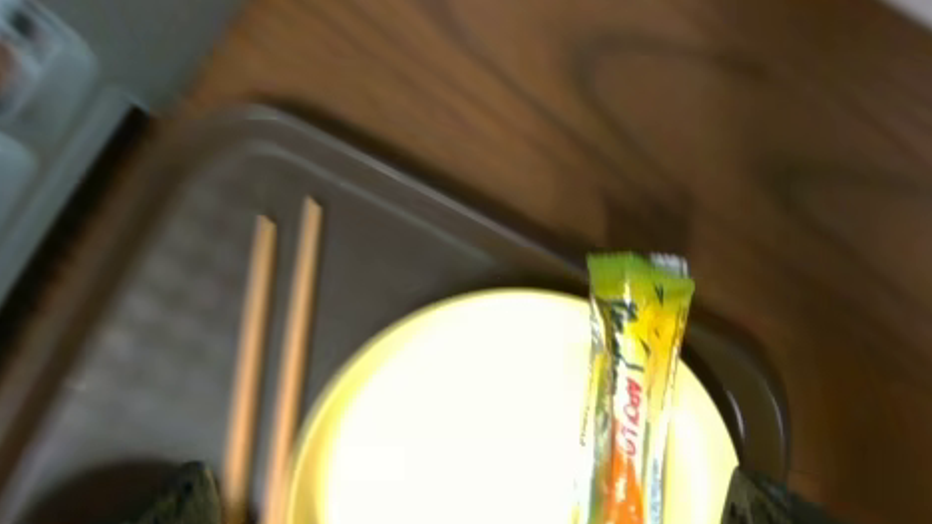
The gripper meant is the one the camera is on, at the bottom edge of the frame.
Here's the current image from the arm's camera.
**I need to line up with the round yellow plate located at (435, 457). How far sideways (m)? Leave out the unit. Use signs: + is right.**
-0.013

